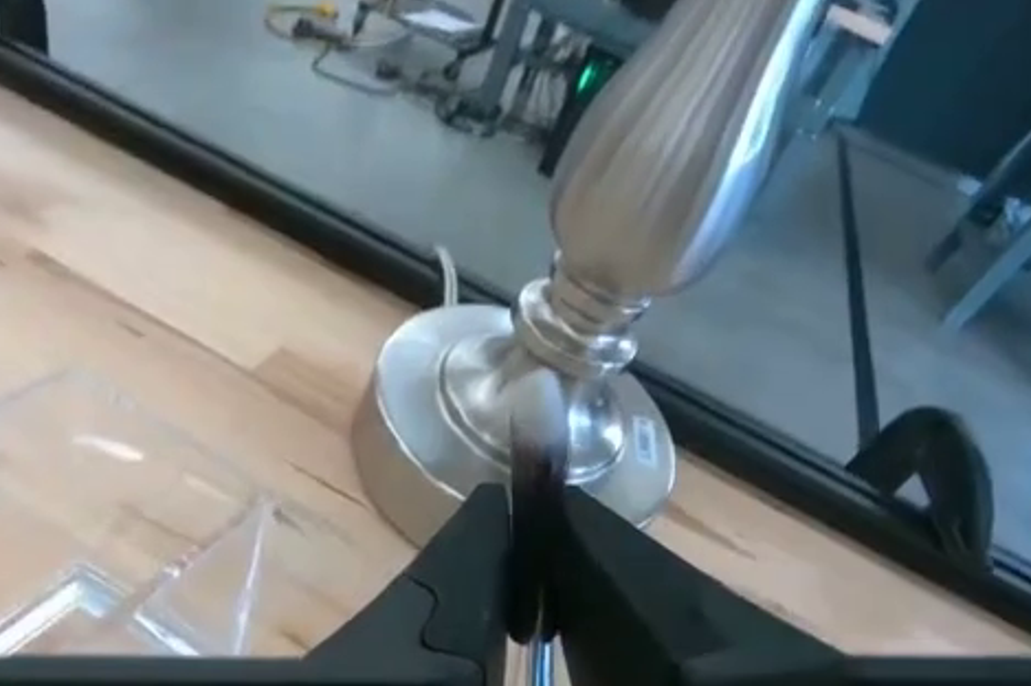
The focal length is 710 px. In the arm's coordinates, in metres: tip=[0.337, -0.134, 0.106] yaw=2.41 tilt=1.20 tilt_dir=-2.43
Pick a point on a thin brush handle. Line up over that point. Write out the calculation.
Thin brush handle: at (528, 498)
Going straight down, the gripper lands at: (527, 504)
Offset right in the picture ≈ -0.004 m
Offset up in the picture ≈ -0.006 m
Picture right, in the arm's axes = (cos(yaw), sin(yaw)) = (cos(2.41), sin(2.41)) = (-0.744, 0.668)
Picture up, in the arm's axes = (-sin(yaw), cos(yaw)) = (-0.668, -0.744)
Move = offset right × picture right + offset up × picture up = -0.004 × (-0.744, 0.668) + (-0.006) × (-0.668, -0.744) = (0.007, 0.002) m
New position = tip + move = (0.337, -0.134) + (0.007, 0.002) = (0.344, -0.132) m
Length of the move = √(0.007² + 0.002²) = 0.007 m
Lined up before moving (within 0.02 m)? 0.007 < 0.02, so yes
